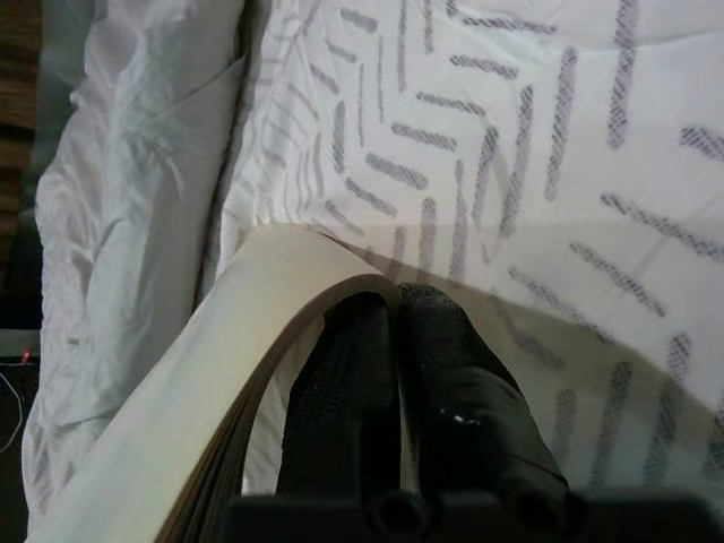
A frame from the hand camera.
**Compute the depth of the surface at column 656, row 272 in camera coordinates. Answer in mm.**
It's about 82 mm away.

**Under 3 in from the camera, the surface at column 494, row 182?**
nope

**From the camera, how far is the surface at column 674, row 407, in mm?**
About 79 mm from the camera.

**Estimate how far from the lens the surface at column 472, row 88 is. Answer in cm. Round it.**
Its depth is about 12 cm.

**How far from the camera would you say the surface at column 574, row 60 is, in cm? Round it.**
Looks like 10 cm.

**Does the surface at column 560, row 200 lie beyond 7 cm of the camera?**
yep

